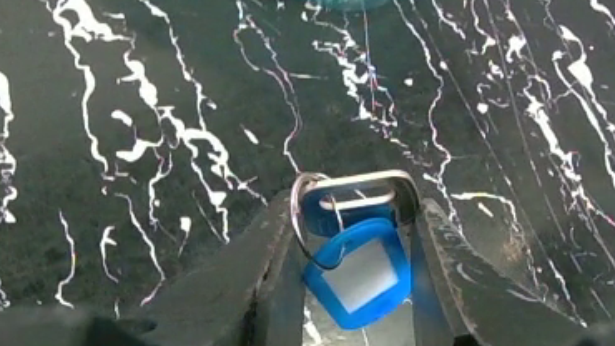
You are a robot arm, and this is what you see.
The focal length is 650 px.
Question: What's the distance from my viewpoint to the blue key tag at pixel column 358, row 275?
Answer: 13.4cm.

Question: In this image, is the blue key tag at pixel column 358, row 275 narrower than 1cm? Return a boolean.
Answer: False

